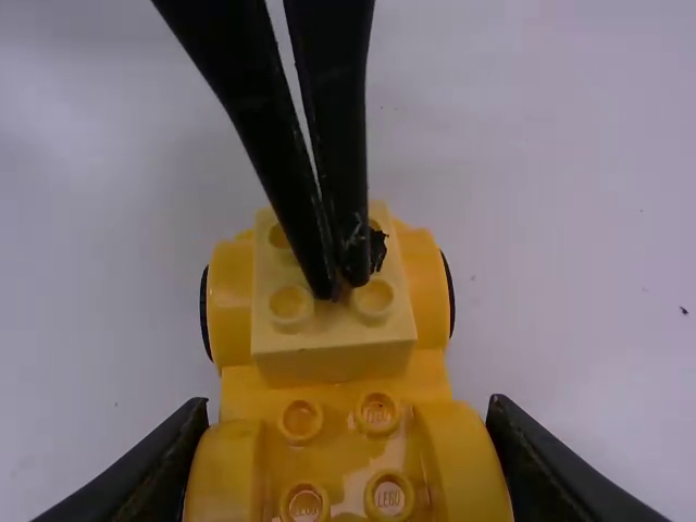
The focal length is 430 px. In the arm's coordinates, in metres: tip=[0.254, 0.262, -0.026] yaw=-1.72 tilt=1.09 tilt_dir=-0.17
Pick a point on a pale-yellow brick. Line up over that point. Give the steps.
Pale-yellow brick: pixel (332, 362)
Going straight down, the gripper lands at: (352, 422)
Error right in the picture: about -0.004 m
Error up in the picture: about 0.007 m
Picture right, in the arm's axes = (cos(yaw), sin(yaw)) = (cos(-1.72), sin(-1.72)) = (-0.149, -0.989)
Picture up, in the arm's axes = (-sin(yaw), cos(yaw)) = (0.989, -0.149)
Move = error right * picture right + error up * picture up = -0.004 * (-0.149, -0.989) + 0.007 * (0.989, -0.149) = (0.008, 0.003) m
Target = tip + move = (0.254, 0.262) + (0.008, 0.003) = (0.262, 0.265) m
Distance to move = sqrt(0.008^2 + 0.003^2) = 0.009 m
Lined up before moving (within 0.02 m)? 0.009 < 0.02, so yes
